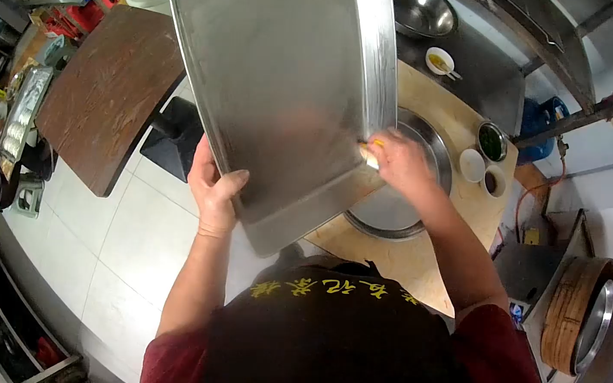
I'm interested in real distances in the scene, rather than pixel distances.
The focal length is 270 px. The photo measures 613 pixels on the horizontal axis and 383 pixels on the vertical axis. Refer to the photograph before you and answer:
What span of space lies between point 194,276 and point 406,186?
31.7cm

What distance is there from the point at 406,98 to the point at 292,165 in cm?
57.9

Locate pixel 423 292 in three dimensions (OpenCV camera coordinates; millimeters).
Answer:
(373, 312, 733)

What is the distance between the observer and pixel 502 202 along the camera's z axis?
2.483ft

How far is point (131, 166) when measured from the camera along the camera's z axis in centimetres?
129.7

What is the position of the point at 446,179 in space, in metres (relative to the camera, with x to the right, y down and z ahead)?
(0.441, -0.043, 0.748)

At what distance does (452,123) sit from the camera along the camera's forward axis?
796mm

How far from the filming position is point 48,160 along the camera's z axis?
1.227 meters

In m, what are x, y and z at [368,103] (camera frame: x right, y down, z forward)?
(0.113, -0.161, 0.455)

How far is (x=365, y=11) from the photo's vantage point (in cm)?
34.7

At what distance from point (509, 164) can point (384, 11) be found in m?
0.781

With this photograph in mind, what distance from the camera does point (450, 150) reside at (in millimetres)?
750

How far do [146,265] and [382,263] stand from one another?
121.0cm

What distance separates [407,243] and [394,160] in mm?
474

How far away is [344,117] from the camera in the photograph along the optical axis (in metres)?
0.462

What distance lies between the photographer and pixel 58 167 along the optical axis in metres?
1.238

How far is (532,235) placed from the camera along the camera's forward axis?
1.338 m
